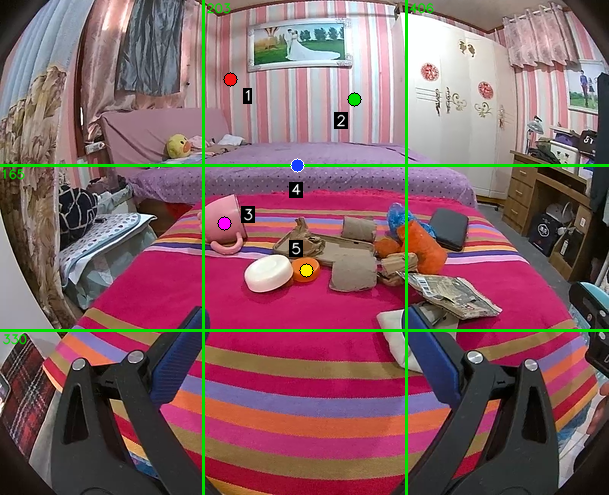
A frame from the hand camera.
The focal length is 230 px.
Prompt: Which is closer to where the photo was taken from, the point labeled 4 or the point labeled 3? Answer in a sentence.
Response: The point labeled 3 is in front.

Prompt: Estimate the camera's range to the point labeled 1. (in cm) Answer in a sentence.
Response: It's about 250.5 centimeters away.

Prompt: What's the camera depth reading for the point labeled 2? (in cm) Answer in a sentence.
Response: It's roughly 250.0 centimeters from the lens.

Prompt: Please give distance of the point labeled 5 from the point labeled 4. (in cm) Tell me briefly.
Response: Looks like 96.9 centimeters.

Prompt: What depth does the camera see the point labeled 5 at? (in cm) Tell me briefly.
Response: Depth: 30.2 centimeters.

